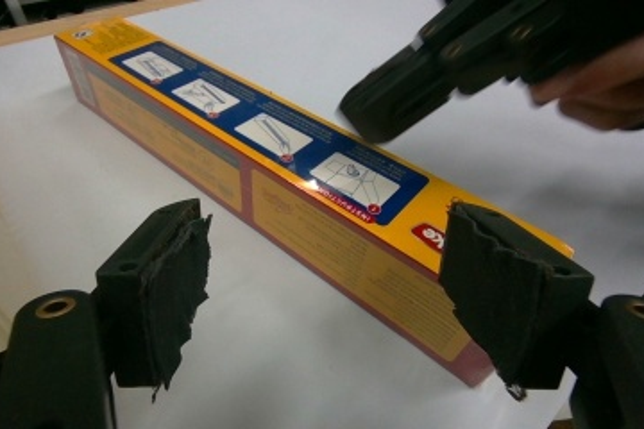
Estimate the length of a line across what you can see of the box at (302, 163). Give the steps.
True span ~ 7.2 cm
Edge pixels: (256, 228), (332, 124)
Span in the image = sqrt((332 - 256)**2 + (228 - 124)**2) = 129 px
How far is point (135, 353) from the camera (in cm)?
7.2
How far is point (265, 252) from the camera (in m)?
0.219
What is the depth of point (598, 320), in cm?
6.7
